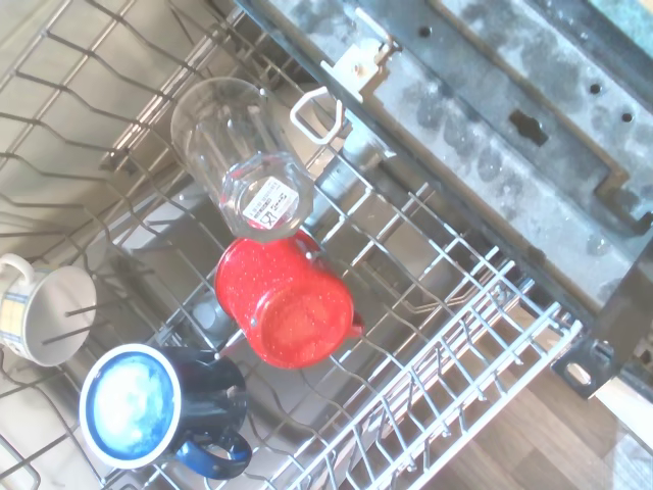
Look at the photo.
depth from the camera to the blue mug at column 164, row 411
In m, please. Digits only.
0.419
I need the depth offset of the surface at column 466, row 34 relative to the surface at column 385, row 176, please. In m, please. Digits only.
-0.219
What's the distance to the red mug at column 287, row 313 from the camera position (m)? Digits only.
0.422
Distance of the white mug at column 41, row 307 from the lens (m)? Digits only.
0.481
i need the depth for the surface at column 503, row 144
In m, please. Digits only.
0.287
